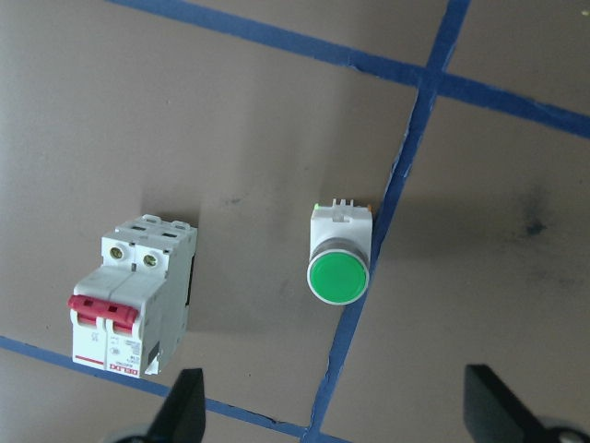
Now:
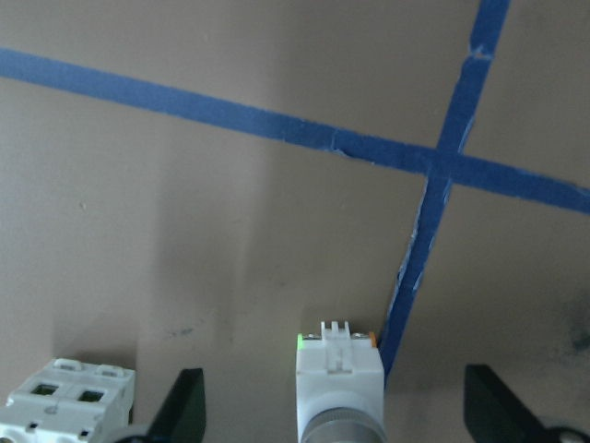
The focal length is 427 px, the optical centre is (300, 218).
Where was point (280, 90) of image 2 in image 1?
[312, 19]
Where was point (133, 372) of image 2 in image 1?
[196, 229]
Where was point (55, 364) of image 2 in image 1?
[143, 217]
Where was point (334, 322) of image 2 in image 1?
[343, 199]
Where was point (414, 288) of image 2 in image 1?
[404, 176]
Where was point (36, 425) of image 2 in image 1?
[134, 243]
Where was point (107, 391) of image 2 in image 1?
[179, 234]
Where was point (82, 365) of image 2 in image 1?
[161, 221]
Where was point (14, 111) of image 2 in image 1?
[125, 30]
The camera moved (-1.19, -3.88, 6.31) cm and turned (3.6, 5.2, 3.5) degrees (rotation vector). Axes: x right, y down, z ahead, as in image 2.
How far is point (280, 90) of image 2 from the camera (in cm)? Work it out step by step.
Same point in image 1: (312, 19)
Lens distortion: small
With the camera's turn undone = (312, 19) rotated by (-3.6, -5.2, -3.5) degrees = (262, 51)
Disparity in y = 51 − 90 = -39 px
Pixels from centre = 51 − 218 = -167 px
Depth = (focal length × move down − pixels from centre × move ahead) / disparity = (427 × (-3.88) − (-167) × 6.31) / (-39) = (-1656.76 − (-1053.77)) / (-39) = -602.99 / (-39) = 15.5 cm
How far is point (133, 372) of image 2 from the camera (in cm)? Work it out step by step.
Same point in image 1: (196, 229)
Lens distortion: small
With the camera's turn undone = (196, 229) rotated by (-3.6, -5.2, -3.5) degrees = (155, 264)
Disparity in y = 264 − 372 = -108 px
Pixels from centre = 264 − 218 = 46 px
Depth = (focal length × move down − pixels from centre × move ahead) / disparity = (427 × (-3.88) − 46 × 6.31) / (-108) = (-1656.76 − 290.26) / (-108) = -1947.02 / (-108) = 18.0 cm
